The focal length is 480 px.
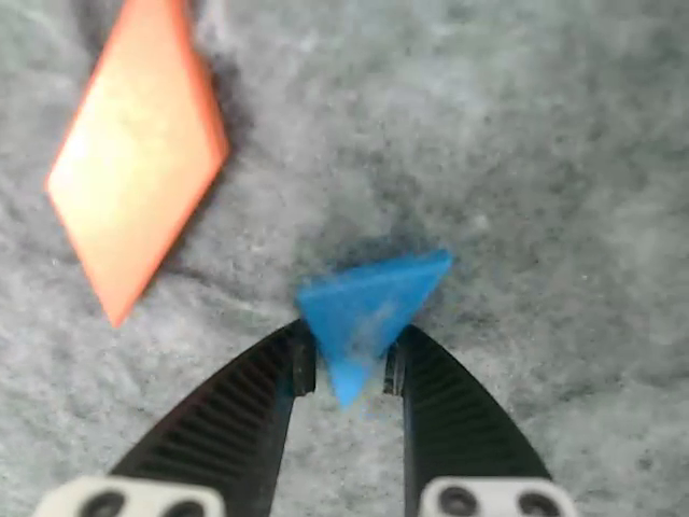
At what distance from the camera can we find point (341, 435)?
136 millimetres

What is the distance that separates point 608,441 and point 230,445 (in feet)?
0.342

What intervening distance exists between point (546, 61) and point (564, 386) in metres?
0.080

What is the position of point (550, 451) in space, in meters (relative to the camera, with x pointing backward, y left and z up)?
(-0.136, -0.055, -0.054)

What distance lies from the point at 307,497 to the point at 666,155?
0.433 feet

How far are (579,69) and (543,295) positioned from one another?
5.0cm

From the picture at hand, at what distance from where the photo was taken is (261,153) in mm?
97

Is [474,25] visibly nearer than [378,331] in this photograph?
Yes

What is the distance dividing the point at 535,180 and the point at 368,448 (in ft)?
0.284

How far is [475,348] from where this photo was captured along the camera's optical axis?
0.397 feet

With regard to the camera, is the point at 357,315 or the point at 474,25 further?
the point at 357,315

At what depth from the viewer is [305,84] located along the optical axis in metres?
0.090

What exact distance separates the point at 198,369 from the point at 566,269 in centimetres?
9.3

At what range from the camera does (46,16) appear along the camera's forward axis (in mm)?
86

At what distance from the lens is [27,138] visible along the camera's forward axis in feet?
0.322

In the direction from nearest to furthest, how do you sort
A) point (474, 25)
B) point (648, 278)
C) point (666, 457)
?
point (474, 25), point (648, 278), point (666, 457)

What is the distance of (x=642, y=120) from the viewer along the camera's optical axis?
9.2 cm

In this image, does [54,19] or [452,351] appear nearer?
[54,19]

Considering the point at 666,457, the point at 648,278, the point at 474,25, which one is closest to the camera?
the point at 474,25

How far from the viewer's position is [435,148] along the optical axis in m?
0.096

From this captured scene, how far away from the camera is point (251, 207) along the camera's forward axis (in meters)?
0.103

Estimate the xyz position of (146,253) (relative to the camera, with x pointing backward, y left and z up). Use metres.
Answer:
(-0.099, 0.042, 0.001)

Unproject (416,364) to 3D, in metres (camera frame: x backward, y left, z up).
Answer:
(-0.106, -0.013, -0.023)
